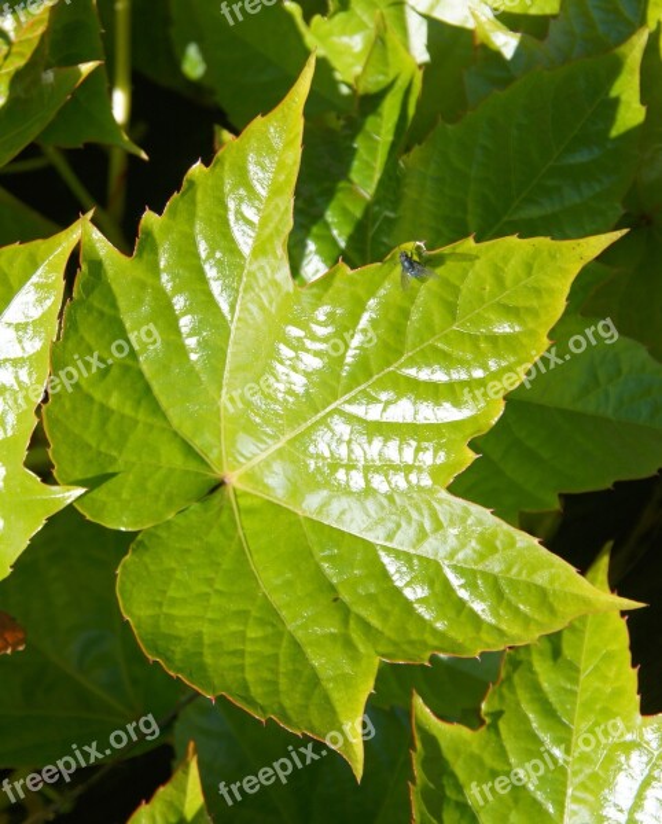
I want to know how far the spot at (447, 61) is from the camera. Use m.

Around 0.34 m

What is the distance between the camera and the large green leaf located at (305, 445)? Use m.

Around 0.29 m

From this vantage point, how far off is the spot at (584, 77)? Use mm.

Around 311 mm

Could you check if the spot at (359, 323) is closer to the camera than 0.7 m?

Yes

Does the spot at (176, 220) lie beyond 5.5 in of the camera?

Yes

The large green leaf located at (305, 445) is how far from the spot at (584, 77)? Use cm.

Around 10 cm

